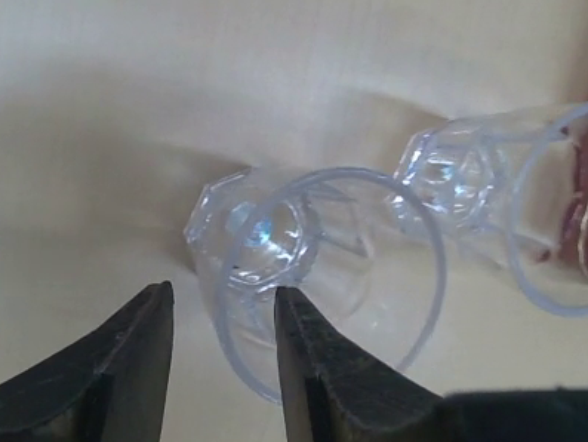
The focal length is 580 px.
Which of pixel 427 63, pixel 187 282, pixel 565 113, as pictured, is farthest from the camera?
pixel 565 113

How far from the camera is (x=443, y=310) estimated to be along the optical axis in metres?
0.250

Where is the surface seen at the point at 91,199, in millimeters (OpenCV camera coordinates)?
(-66, -7, 184)

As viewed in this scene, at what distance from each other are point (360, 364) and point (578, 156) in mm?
204

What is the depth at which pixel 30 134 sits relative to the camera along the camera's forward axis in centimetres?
17.3

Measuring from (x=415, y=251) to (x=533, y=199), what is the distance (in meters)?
0.061

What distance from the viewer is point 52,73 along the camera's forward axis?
17.3 centimetres

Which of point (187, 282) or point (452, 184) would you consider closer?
point (187, 282)

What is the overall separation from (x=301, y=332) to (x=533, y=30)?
188 millimetres

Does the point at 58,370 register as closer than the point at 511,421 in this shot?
No

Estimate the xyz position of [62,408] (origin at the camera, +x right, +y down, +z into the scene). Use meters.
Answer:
(-0.029, 0.024, 0.070)

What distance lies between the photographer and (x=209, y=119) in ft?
0.638

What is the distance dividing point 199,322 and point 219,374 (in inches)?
0.91

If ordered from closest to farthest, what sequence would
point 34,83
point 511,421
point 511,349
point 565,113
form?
point 511,421
point 34,83
point 565,113
point 511,349

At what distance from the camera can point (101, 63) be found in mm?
178

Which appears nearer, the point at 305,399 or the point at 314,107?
the point at 305,399

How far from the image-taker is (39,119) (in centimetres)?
17.4

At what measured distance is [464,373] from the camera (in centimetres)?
26.1

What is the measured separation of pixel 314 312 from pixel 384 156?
0.376 feet

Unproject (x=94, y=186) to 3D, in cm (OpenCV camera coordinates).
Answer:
(-6.5, -1.1, 18.4)

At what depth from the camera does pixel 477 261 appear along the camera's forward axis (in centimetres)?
25.2

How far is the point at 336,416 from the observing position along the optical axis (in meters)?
0.069

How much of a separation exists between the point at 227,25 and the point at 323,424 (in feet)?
0.489
